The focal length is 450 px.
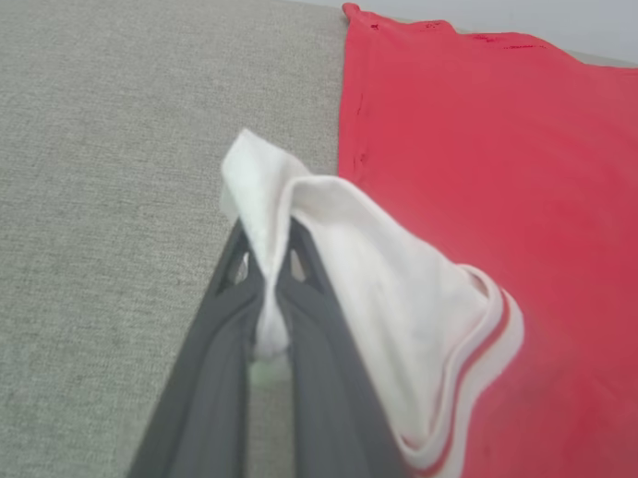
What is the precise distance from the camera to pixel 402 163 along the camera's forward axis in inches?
10.55

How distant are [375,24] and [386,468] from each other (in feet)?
1.339

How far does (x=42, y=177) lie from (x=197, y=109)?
9.5 cm

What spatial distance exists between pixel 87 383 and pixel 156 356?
0.026 m

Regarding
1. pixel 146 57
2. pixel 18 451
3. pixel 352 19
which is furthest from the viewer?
pixel 352 19

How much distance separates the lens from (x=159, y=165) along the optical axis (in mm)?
233

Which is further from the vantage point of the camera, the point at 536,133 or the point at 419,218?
the point at 536,133

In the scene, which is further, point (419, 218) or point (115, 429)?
point (419, 218)

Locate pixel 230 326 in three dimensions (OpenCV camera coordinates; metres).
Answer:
(-0.014, 0.014, 0.073)

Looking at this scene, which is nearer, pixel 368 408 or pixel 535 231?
pixel 368 408

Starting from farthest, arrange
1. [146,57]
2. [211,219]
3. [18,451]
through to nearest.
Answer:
[146,57], [211,219], [18,451]

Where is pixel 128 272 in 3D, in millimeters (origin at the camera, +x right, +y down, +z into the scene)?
(-84, 15, 196)

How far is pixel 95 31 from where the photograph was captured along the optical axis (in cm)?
31.0

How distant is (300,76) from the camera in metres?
0.312

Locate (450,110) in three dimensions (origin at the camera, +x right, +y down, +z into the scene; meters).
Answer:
(0.092, -0.091, 0.317)

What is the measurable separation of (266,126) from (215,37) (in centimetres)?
12.1

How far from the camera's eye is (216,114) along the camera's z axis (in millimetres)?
267

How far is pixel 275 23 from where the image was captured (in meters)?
0.371

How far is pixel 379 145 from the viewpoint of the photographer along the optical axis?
0.900ft

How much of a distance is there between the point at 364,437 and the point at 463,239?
19.3cm

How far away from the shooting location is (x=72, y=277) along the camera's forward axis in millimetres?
189

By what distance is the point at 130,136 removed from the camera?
0.242 meters

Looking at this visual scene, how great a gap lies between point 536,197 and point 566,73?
0.183 metres
